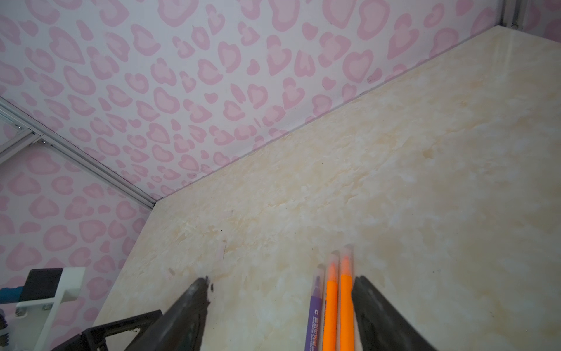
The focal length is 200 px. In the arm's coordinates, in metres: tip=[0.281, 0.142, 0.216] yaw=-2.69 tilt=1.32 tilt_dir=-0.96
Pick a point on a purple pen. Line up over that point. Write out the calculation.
Purple pen: pixel (316, 301)
Going straight down, the gripper lands at: (376, 349)
Offset right in the image: about -0.059 m
Offset up in the image: about 0.050 m
Image right, in the arm's axes = (cos(yaw), sin(yaw)) = (cos(-2.69), sin(-2.69)) = (-0.900, -0.436)
Image up, in the arm's axes = (-sin(yaw), cos(yaw)) = (0.436, -0.900)
Move = offset right * image right + offset up * image up = -0.059 * (-0.900, -0.436) + 0.050 * (0.436, -0.900) = (0.075, -0.019) m
Goal = tip + move = (0.281, 0.142) + (0.075, -0.019) = (0.356, 0.123) m
Distance to move = sqrt(0.075^2 + (-0.019)^2) = 0.077 m
Lined up before moving (within 0.02 m)? 0.077 >= 0.02, so no
